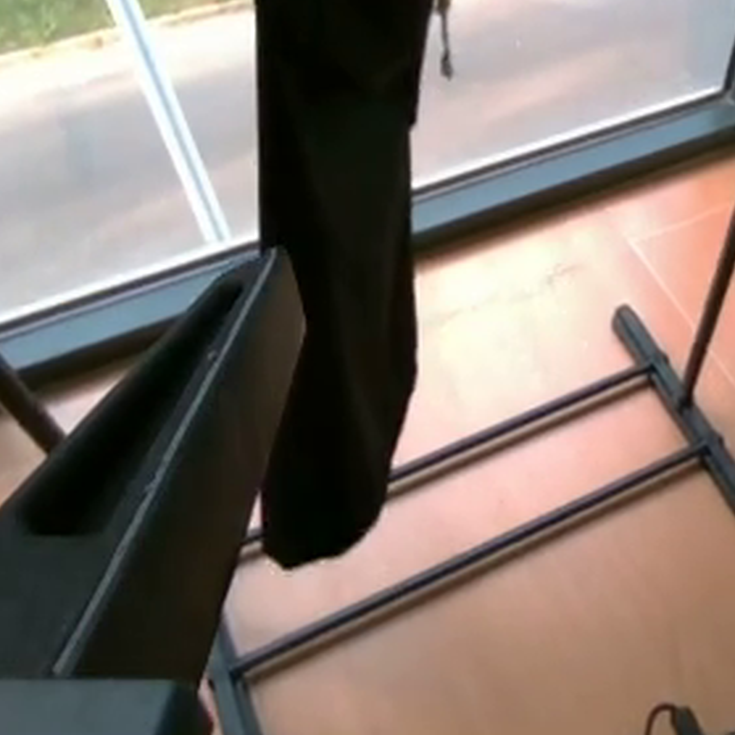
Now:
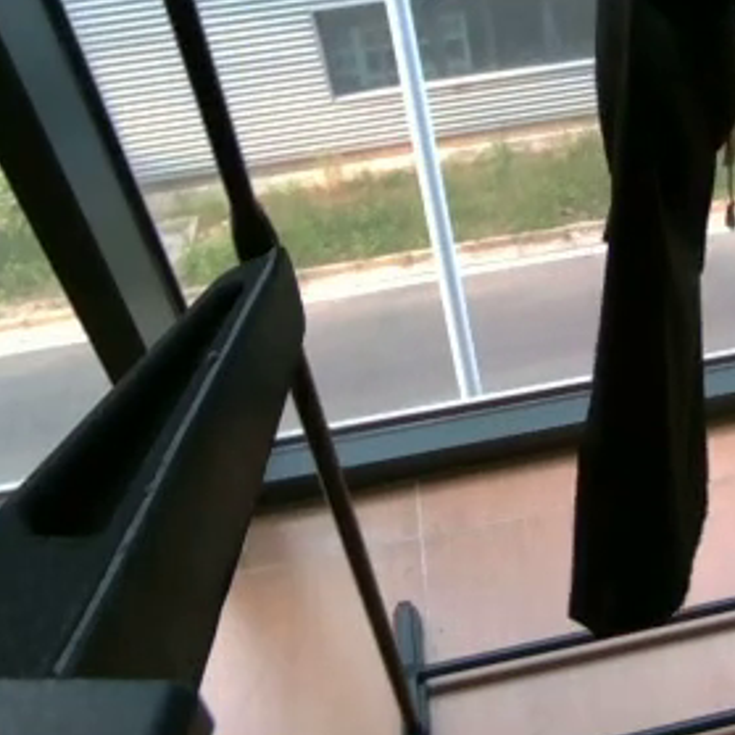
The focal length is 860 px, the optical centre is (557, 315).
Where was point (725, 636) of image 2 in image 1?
[505, 456]
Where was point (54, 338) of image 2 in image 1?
out of view
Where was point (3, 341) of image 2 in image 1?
out of view
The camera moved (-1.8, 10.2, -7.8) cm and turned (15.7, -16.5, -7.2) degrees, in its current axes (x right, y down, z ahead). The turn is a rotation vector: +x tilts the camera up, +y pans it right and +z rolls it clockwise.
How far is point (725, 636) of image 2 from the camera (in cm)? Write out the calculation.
In image 1: (505, 456)
Lens distortion: small
Without the rotation = (505, 456) rotated by (-15.7, 16.5, 7.2) degrees = (728, 732)
Disparity in y = 732 - 636 = 96 px
Pixels from centre = 732 - 315 = 417 px
Depth = (focal length * move down - pixels from centre * move ahead) / disparity = (860 * 10.2 - 417 * (-7.8)) / 96 = (8772 - (-3252.6)) / 96 = 12024.6 / 96 = 125.3 cm
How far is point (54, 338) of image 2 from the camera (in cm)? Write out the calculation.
In image 1: out of view, so can't triangulate
Depth ~ 141.4 cm
